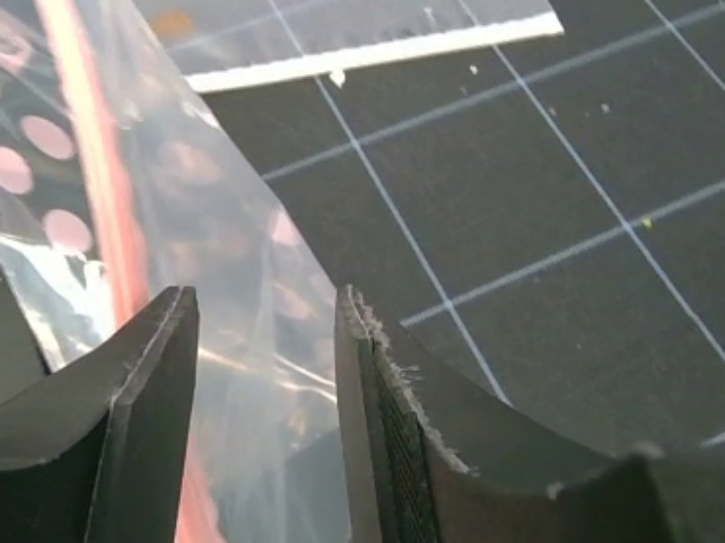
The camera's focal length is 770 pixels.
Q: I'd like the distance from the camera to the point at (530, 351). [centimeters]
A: 38.2 centimeters
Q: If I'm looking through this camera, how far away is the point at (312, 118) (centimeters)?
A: 42.6 centimeters
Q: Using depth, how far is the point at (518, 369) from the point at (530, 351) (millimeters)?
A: 11 millimeters
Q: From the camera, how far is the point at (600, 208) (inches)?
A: 16.5 inches
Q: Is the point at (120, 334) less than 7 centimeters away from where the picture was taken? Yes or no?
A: no
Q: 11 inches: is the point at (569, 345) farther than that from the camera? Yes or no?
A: yes
